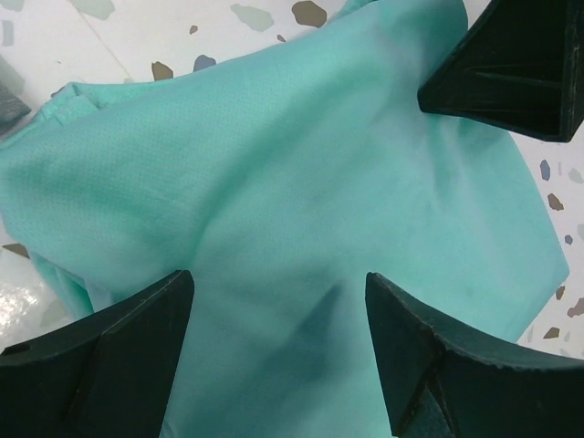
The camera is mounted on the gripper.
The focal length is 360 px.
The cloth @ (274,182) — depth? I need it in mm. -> 161 mm
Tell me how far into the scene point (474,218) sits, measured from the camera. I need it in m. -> 0.210 m
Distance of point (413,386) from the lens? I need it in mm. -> 91 mm
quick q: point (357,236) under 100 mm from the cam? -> no
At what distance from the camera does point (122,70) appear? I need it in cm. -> 15.5 cm
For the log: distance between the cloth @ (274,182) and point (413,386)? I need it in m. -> 0.101 m
